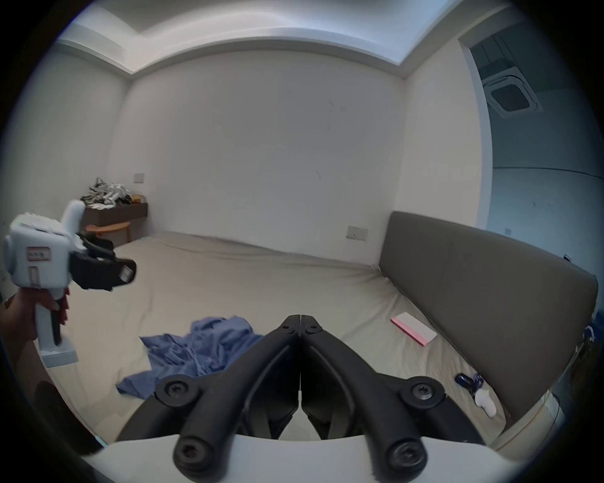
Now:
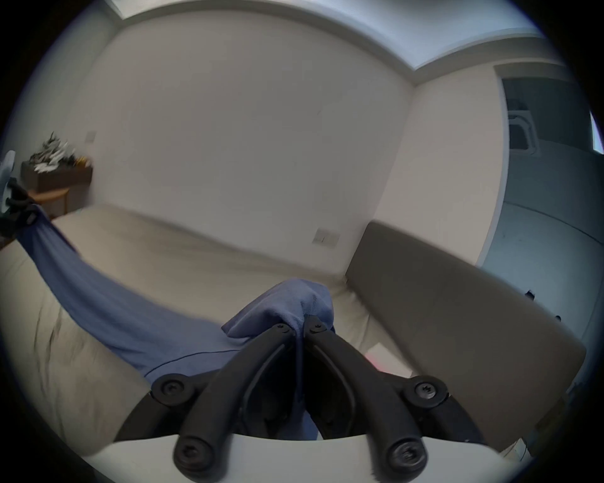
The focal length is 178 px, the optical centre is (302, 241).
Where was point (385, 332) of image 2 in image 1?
[413, 303]
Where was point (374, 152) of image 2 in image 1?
[383, 153]
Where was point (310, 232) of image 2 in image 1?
[342, 231]
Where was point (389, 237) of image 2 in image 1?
[407, 223]
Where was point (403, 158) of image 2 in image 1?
[409, 153]
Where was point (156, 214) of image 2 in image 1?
[213, 234]
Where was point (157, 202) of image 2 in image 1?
[213, 225]
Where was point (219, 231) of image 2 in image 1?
[268, 241]
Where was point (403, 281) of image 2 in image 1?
[421, 256]
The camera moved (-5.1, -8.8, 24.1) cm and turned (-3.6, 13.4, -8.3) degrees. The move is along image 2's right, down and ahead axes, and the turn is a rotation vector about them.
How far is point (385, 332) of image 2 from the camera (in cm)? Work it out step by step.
Match in image 1: (413, 303)
Lens distortion: too large to triangulate
Depth by eye ≈ 76.4 cm
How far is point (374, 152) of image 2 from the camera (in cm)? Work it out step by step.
Match in image 1: (383, 153)
Lens distortion: too large to triangulate
Depth by eye ≈ 110.1 cm
